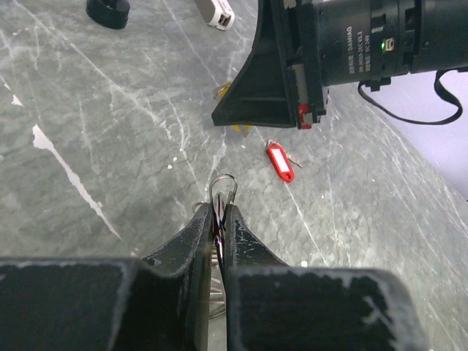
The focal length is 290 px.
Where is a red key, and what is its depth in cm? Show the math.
Pixel: (280, 161)
Endpoints: (269, 139), (291, 182)
Size in the image = sqrt((291 - 269)^2 + (182 - 139)^2) = 48 px
Actual size ≈ 5.7 cm
Depth = focal length * actual size / size in the image = 290 * 5.7 / 48 = 34.4 cm
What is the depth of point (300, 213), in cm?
29.0
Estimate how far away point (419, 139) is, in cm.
63.6
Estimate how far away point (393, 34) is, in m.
0.170
